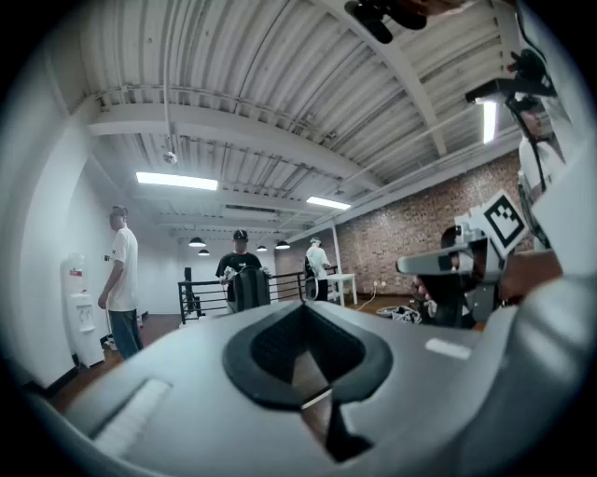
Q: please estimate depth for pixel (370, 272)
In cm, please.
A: approximately 355.6 cm
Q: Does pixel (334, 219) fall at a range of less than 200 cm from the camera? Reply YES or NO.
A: NO
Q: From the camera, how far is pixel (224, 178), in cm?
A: approximately 248.3 cm
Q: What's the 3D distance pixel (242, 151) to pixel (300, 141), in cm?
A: approximately 93.1 cm
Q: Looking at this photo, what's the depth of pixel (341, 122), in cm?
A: approximately 162.5 cm
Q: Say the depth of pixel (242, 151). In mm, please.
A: approximately 1914 mm
